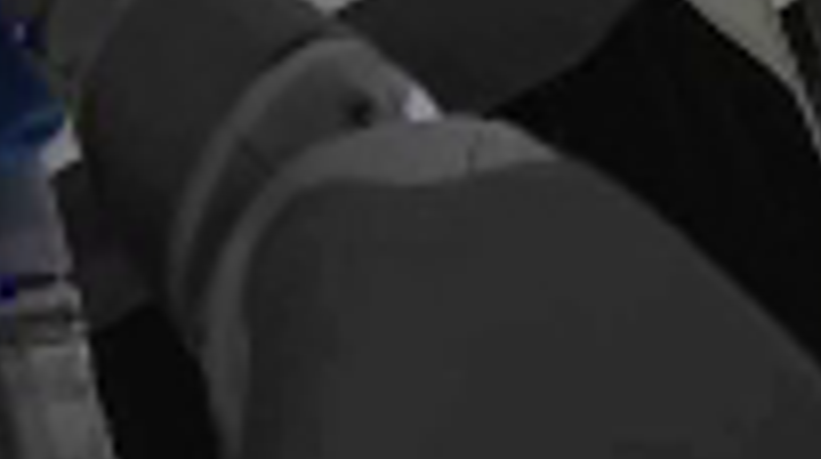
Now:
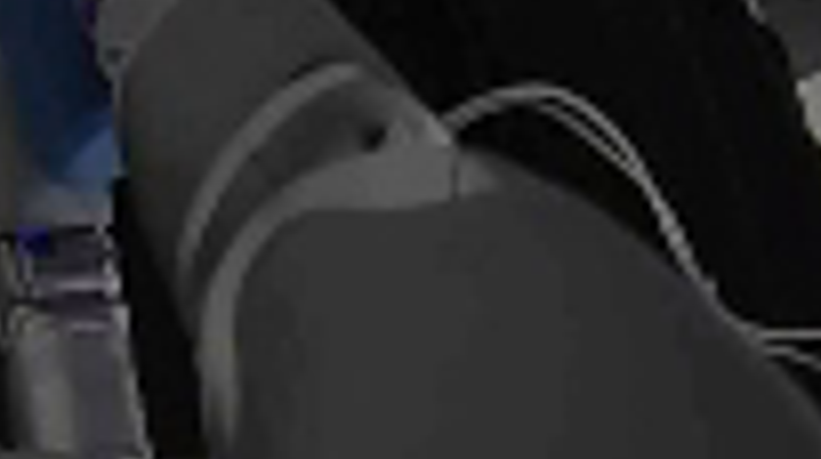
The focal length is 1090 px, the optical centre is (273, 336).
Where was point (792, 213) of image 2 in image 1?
out of view
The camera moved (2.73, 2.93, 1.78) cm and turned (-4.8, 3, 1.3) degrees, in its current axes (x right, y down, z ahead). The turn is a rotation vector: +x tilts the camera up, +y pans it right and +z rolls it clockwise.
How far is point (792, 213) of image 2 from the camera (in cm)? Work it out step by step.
In image 1: out of view, so can't triangulate
Estimated depth ≈ 138.4 cm
